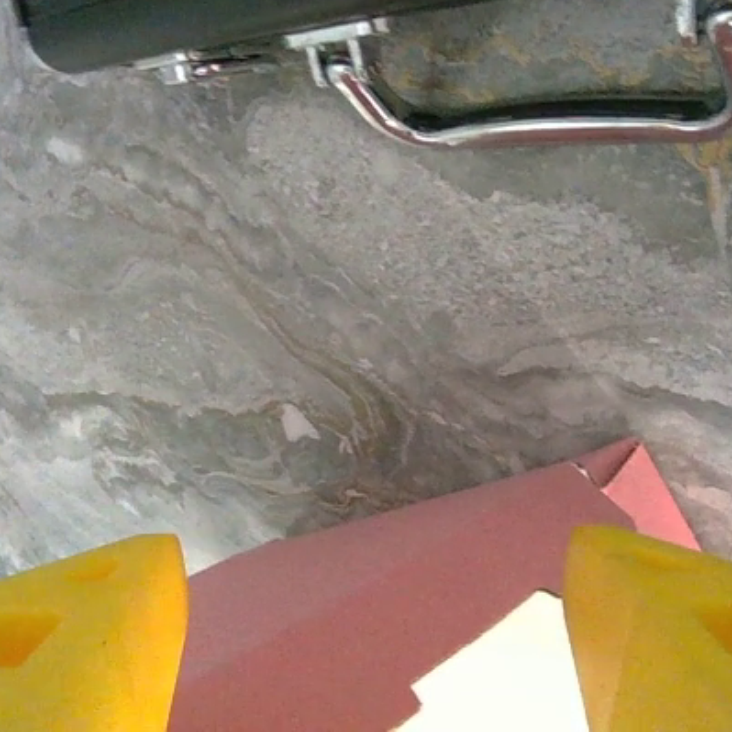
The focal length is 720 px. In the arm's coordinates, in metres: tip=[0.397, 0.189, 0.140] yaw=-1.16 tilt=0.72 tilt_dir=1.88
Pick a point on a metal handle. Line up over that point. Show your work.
Metal handle: at (652, 118)
Going straight down, the gripper lands at: (692, 293)
Gap right in the image ≈ -0.011 m
Gap up in the image ≈ 0.044 m
Image right, in the arm's axes = (cos(yaw), sin(yaw)) = (cos(-1.16), sin(-1.16)) = (0.399, -0.917)
Image up, in the arm's axes = (-sin(yaw), cos(yaw)) = (0.917, 0.399)
Move = gap right × image right + gap up × image up = -0.011 × (0.399, -0.917) + 0.044 × (0.917, 0.399) = (0.036, 0.028) m
Target = tip + move = (0.397, 0.189) + (0.036, 0.028) = (0.433, 0.217) m
Distance to move = √(0.036² + 0.028²) = 0.046 m
Lined up before the move (within 0.02 m)? 0.046 ≥ 0.02, so no
